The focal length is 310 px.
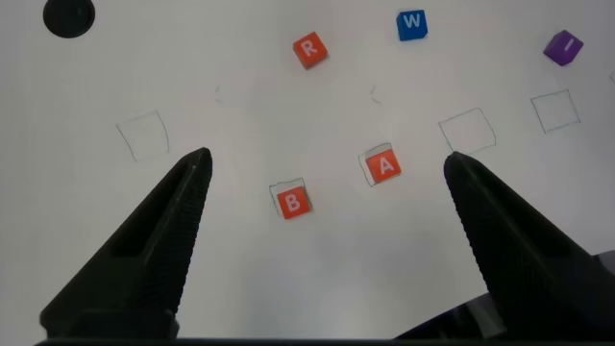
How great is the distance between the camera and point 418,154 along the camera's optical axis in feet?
1.21

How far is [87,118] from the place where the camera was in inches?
14.02

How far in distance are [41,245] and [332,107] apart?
1.191 ft

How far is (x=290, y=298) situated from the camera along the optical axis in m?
0.35

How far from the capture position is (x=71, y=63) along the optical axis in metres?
0.36

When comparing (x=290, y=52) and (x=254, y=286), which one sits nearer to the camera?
(x=254, y=286)

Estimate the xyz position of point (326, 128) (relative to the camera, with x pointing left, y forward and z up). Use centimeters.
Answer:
(-2.9, 36.7, 5.1)

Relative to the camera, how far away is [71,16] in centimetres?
36.4

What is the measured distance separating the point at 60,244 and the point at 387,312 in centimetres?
37.6

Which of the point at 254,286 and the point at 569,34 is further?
the point at 569,34

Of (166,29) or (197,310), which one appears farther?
(166,29)

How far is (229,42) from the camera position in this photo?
1.215ft

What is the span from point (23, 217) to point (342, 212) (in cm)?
35.9

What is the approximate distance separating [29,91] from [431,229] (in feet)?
1.62

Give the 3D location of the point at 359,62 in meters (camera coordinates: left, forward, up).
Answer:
(-0.070, 0.375, 0.132)

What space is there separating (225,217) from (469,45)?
36.4 cm

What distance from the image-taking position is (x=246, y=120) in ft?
1.19

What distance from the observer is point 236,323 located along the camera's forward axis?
0.34 metres

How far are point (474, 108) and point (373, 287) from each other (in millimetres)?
248

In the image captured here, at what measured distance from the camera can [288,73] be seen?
371 millimetres

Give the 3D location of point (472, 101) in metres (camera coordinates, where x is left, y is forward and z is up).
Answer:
(-0.209, 0.378, 0.086)
